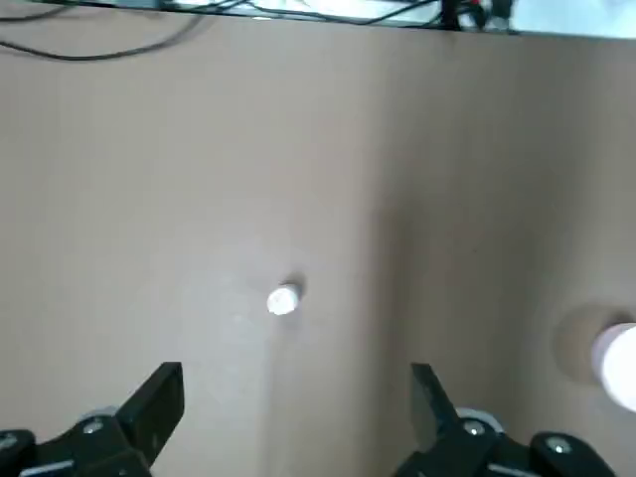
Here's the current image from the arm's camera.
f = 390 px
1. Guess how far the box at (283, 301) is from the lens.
49.8 cm
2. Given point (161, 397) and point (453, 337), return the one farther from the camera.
point (453, 337)
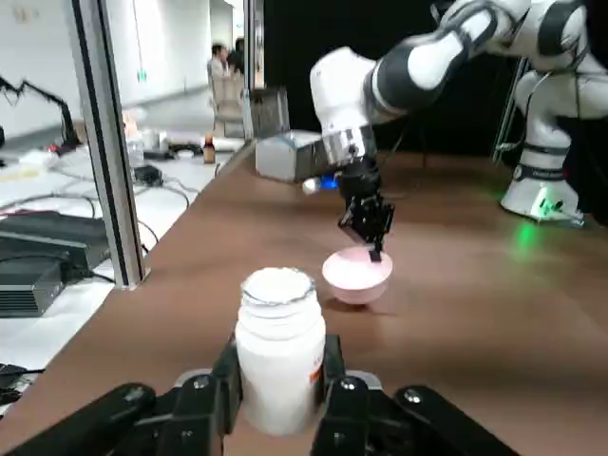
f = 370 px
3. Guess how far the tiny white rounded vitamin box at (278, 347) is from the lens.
12.3 cm
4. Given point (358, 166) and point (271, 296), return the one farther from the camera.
point (358, 166)
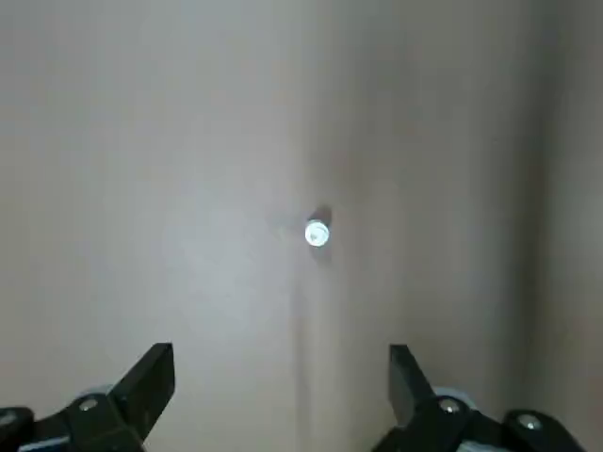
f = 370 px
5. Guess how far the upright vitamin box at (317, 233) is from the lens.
50.7 cm
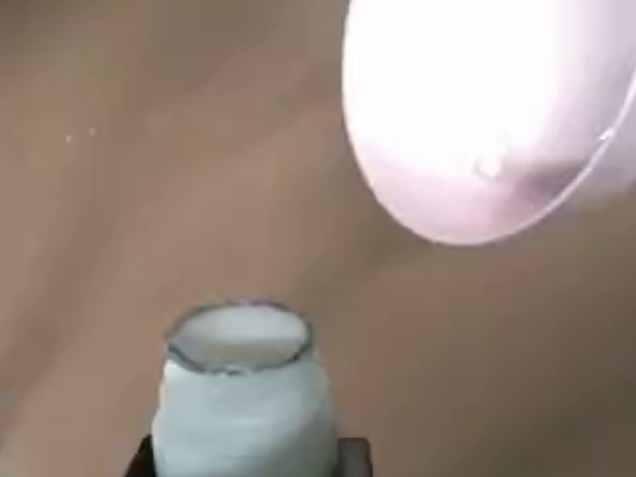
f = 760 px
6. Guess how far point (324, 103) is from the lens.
49.4 cm
